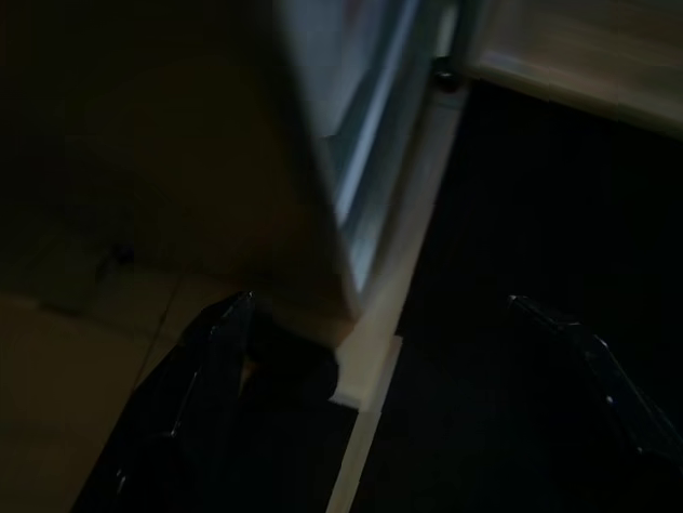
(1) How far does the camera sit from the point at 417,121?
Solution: Roughly 81.5 centimetres.
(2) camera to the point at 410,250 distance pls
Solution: I'd estimate 74.0 centimetres.
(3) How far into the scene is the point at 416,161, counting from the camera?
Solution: Approximately 78.8 centimetres.
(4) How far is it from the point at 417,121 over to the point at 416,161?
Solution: 8.5 centimetres or so.
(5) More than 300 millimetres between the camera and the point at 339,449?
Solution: yes
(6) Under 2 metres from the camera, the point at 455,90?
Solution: yes
